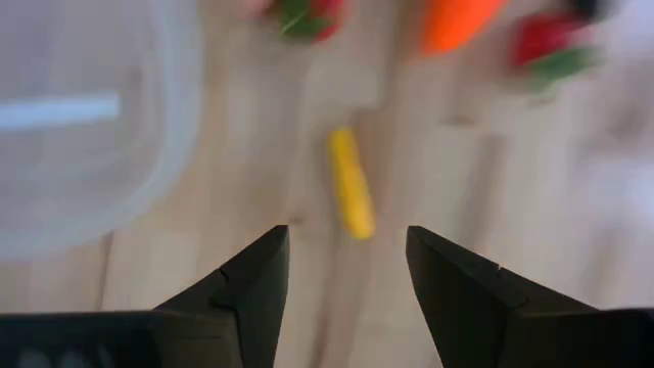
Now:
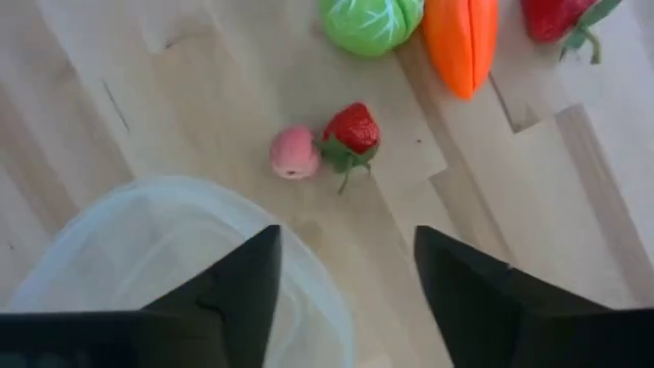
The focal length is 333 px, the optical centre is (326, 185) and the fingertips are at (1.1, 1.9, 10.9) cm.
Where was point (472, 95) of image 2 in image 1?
[435, 55]
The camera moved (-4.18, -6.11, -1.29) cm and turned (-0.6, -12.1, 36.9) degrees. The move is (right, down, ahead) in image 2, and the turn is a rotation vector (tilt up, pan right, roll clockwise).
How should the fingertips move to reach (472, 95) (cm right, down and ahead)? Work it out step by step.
Match in image 1: (435, 55)
Lens distortion: small
Corrected for the turn = (435, 55) rotated by (0.6, 12.1, -36.9) degrees = (402, -22)
Shift in y = -22 − 95 = -117 px
Pixels from centre = -22 − 185 = -207 px
Depth = (focal length × move down − pixels from centre × move ahead) / shift = (333 × (-6.11) − (-207) × (-1.29)) / (-117) = (-2034.63 − 267.03) / (-117) = -2301.66 / (-117) = 19.7 cm
Right of the camera = (x − centre x) × depth / focal length = (472 − 326) × 19.7 / 333 = 8.6 cm
Down from the camera = (y − centre y) × depth / focal length = (95 − 185) × 19.7 / 333 = -5.3 cm
Offset = (right, down, depth) − fingertips = (8.6, -5.3, 19.7) − (1.1, 1.9, 10.9) = (7.5, -7.2, 8.8) cm
Would the fingertips close on that exact spot? no
